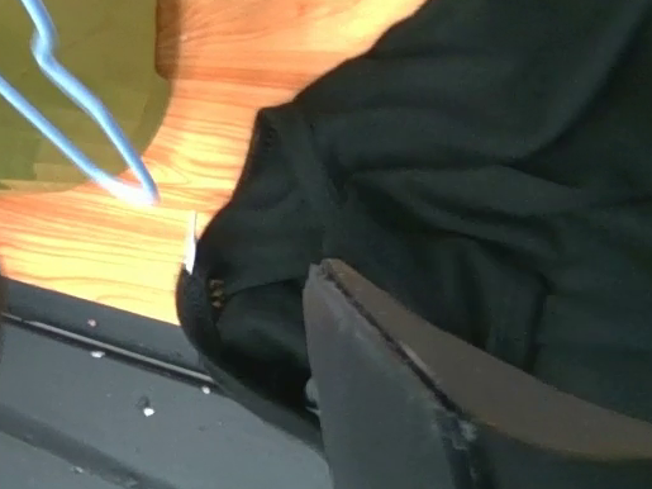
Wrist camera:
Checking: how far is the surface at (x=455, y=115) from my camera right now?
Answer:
32.3 cm
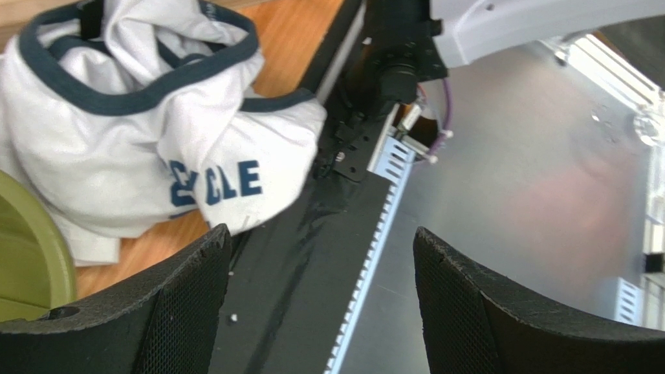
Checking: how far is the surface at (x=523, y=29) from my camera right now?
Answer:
30.8 cm
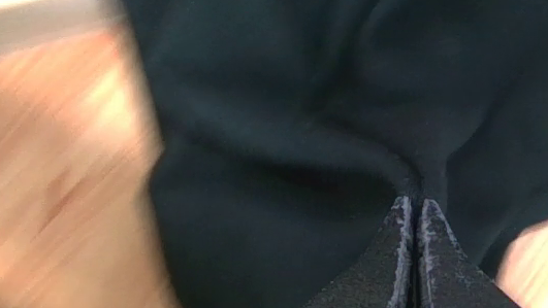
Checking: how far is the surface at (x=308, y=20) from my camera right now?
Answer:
25.5 cm
